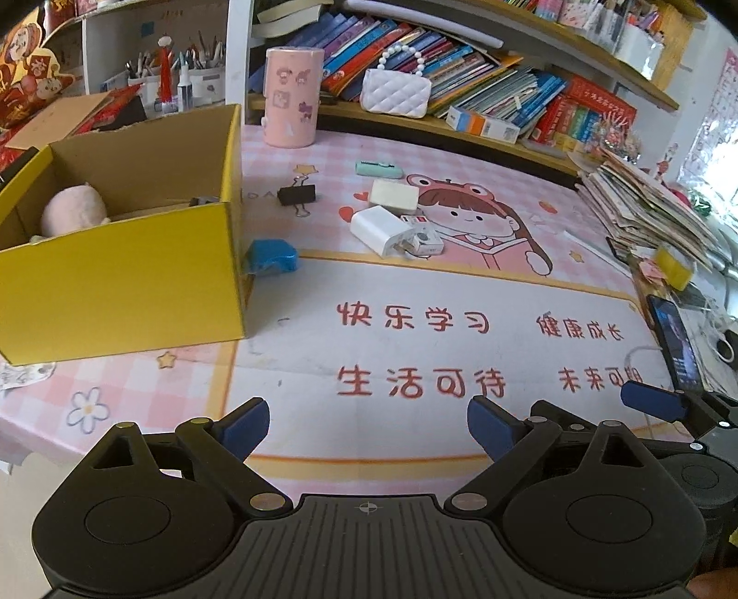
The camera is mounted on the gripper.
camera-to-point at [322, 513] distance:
0.057 m
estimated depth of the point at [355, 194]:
0.425 m
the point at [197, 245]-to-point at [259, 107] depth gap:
0.375 m
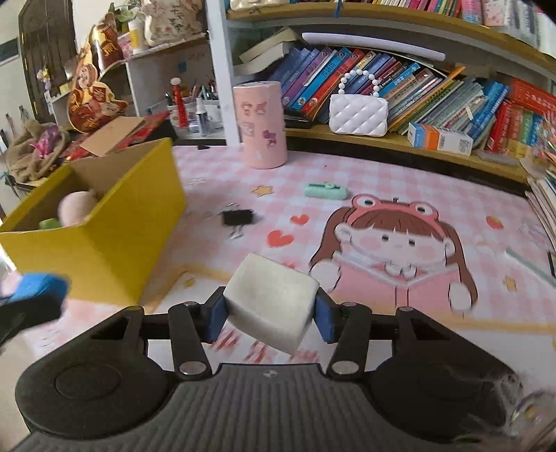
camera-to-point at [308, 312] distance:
0.113 m
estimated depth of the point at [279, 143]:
0.484 m
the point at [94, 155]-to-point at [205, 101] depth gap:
0.094 m
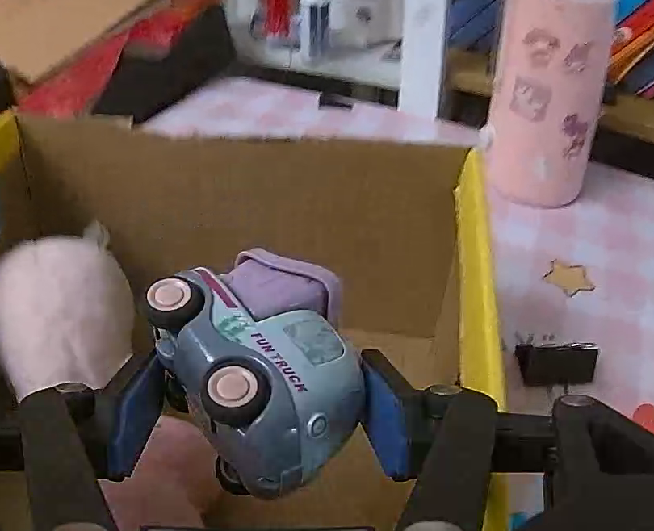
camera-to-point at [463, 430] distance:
0.087 m
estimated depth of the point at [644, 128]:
0.495 m
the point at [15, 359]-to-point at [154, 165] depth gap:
0.058 m
